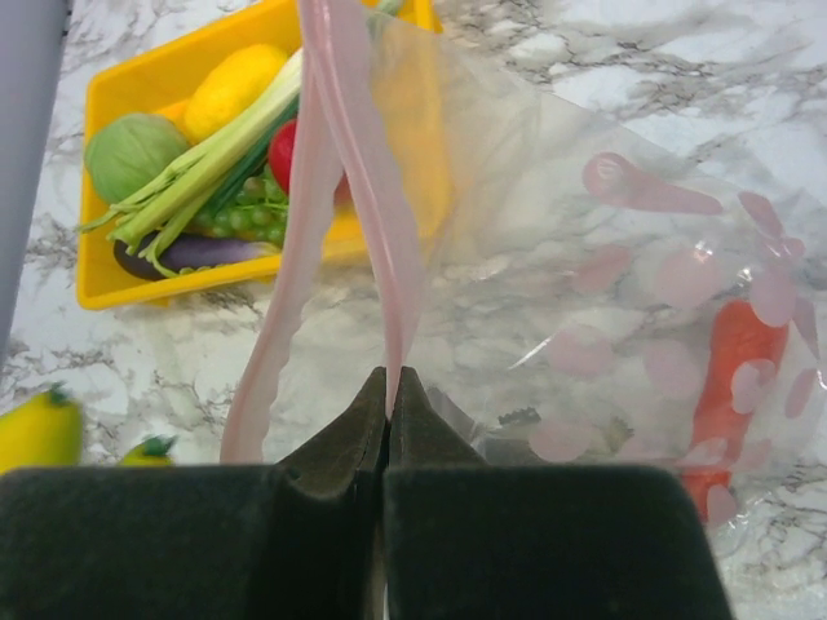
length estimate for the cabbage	8.9 cm
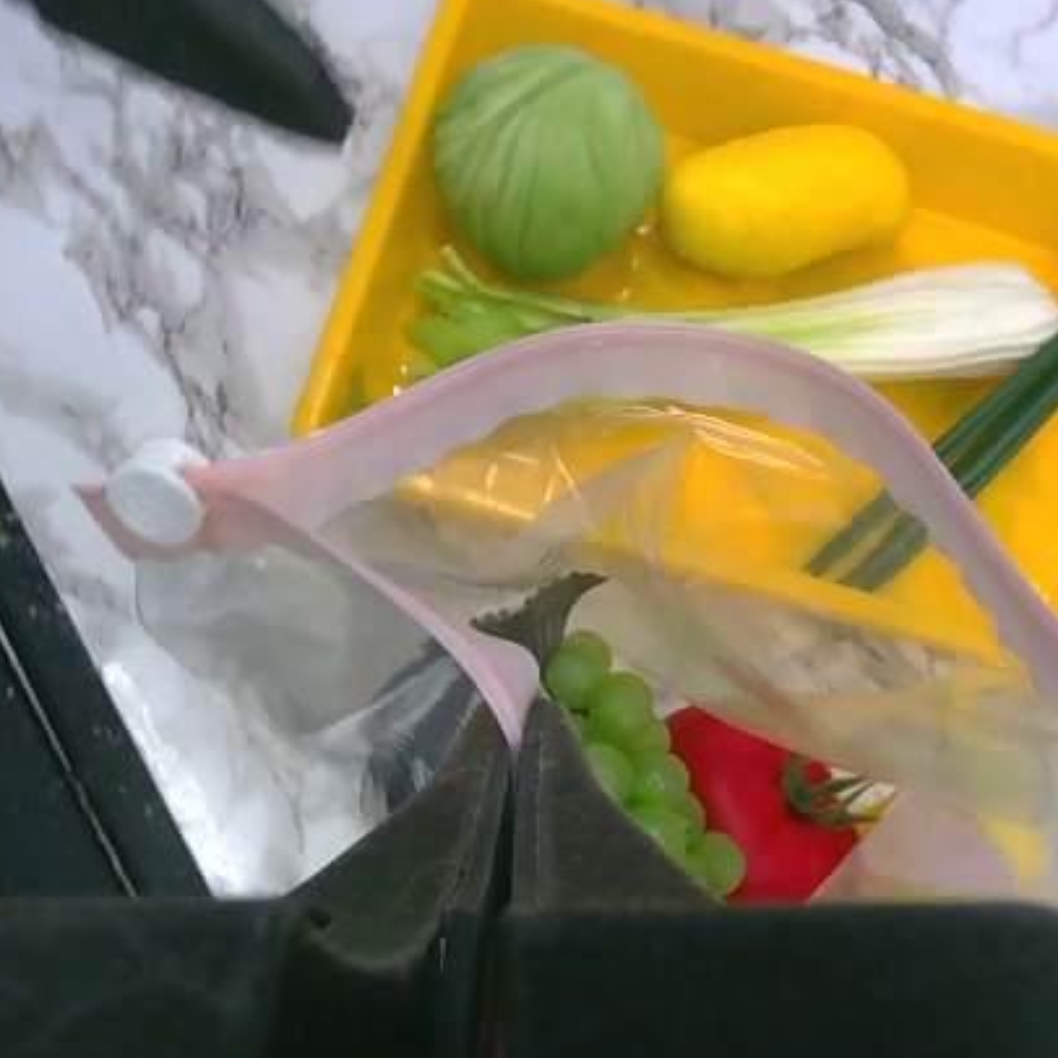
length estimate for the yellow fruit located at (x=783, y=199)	11.2 cm
